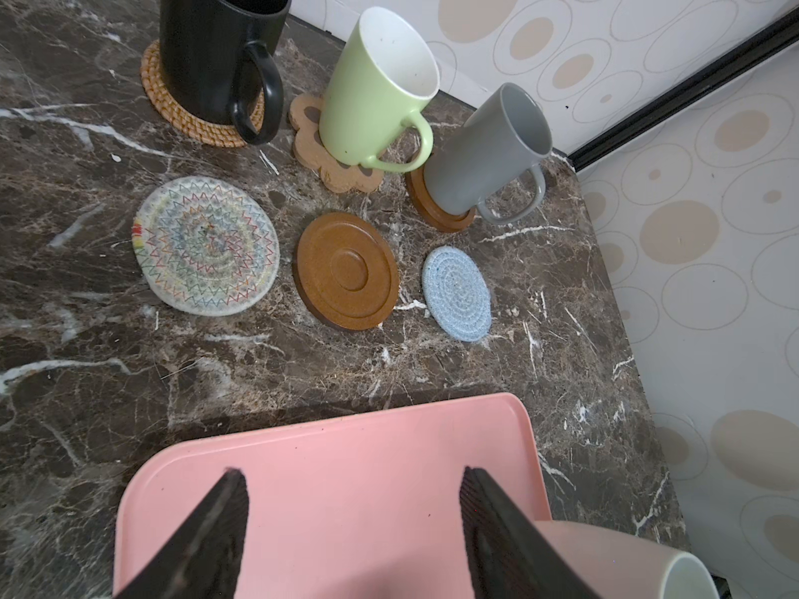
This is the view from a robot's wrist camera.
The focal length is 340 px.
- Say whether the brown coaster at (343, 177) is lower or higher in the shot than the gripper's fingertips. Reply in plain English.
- In the shot, the brown coaster at (343, 177) appears higher than the gripper's fingertips.
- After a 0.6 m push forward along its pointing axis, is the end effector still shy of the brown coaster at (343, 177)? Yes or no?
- No
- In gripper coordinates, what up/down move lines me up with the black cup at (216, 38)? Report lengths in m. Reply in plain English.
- For the arm to point straight at the black cup at (216, 38), its up/down shift in the gripper frame is 0.134 m up.
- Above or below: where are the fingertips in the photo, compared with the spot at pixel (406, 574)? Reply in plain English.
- The fingertips appear above the spot at pixel (406, 574) in the photo.
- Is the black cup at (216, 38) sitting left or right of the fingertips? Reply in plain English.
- For alignment with the black cup, the direction of travel is left.
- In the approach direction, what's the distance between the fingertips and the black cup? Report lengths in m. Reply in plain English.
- For the fingertips to be even with the black cup, the arm must advance 0.216 m.
